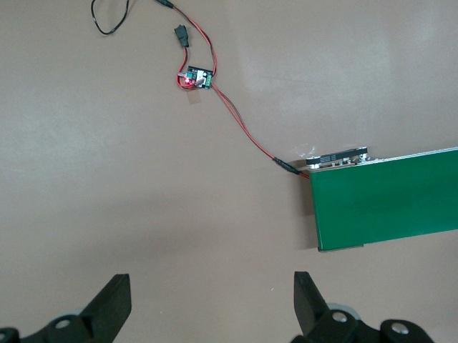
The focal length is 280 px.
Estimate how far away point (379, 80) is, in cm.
53.7
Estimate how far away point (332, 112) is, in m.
0.546
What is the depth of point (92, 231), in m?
0.586
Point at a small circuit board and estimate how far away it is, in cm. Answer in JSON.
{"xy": [197, 75], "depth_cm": 53.0}
